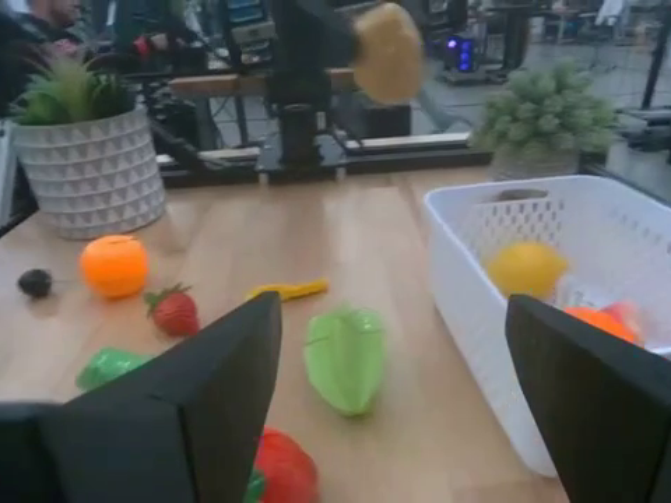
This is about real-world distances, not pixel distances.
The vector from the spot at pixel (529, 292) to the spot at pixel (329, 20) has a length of 23.4 centimetres.
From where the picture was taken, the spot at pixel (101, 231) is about 50.1 centimetres away.
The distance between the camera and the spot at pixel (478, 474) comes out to 22.7 centimetres.
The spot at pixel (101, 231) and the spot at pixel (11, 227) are 14.2 centimetres apart.
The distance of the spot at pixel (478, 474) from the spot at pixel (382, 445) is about 5.1 centimetres.
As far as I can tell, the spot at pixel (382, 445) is 24.7 centimetres from the camera.
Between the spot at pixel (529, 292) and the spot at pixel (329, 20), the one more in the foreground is the spot at pixel (329, 20).
